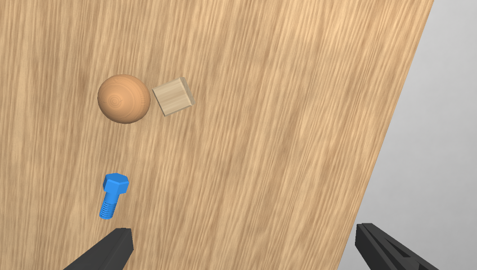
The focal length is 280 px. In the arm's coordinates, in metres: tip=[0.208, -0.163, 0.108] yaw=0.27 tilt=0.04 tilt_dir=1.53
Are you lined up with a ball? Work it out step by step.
Ball: at (124, 99)
Where the gripper would land: (238, 152)
Gap right in the picture ~ -0.085 m
Gap up in the picture ~ 0.054 m
Picture right, in the arm's axes = (cos(yaw), sin(yaw)) = (cos(0.27), sin(0.27)) = (0.964, 0.267)
Picture up, in the arm's axes = (-sin(yaw), cos(yaw)) = (-0.267, 0.964)
Move = gap right * picture right + gap up * picture up = -0.085 * (0.964, 0.267) + 0.054 * (-0.267, 0.964) = (-0.096, 0.029) m
New position = tip + move = (0.208, -0.163) + (-0.096, 0.029) = (0.112, -0.134) m
Distance to move = sqrt((-0.096)**2 + 0.029**2) = 0.100 m
Lined up (within 0.02 m)? 0.100 >= 0.02, so no
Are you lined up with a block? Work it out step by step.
Block: at (174, 96)
Where the gripper would land: (238, 152)
Gap right in the picture ~ -0.051 m
Gap up in the picture ~ 0.055 m
Picture right, in the arm's axes = (cos(yaw), sin(yaw)) = (cos(0.27), sin(0.27)) = (0.964, 0.267)
Picture up, in the arm's axes = (-sin(yaw), cos(yaw)) = (-0.267, 0.964)
Move = gap right * picture right + gap up * picture up = -0.051 * (0.964, 0.267) + 0.055 * (-0.267, 0.964) = (-0.064, 0.039) m
New position = tip + move = (0.208, -0.163) + (-0.064, 0.039) = (0.144, -0.124) m
Distance to move = sqrt((-0.064)**2 + 0.039**2) = 0.075 m
Lined up (within 0.02 m)? 0.075 >= 0.02, so no
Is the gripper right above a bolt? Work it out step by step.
Bolt: at (113, 190)
Where the gripper would land: (238, 152)
Gap right in the picture ~ -0.110 m
Gap up in the picture ~ -0.027 m
Picture right, in the arm's axes = (cos(yaw), sin(yaw)) = (cos(0.27), sin(0.27)) = (0.964, 0.267)
Picture up, in the arm's axes = (-sin(yaw), cos(yaw)) = (-0.267, 0.964)
Move = gap right * picture right + gap up * picture up = -0.110 * (0.964, 0.267) + (-0.027) * (-0.267, 0.964) = (-0.099, -0.055) m
New position = tip + move = (0.208, -0.163) + (-0.099, -0.055) = (0.109, -0.218) m
Distance to move = sqrt((-0.099)**2 + (-0.055)**2) = 0.113 m
Lined up (within 0.02 m)? 0.113 >= 0.02, so no
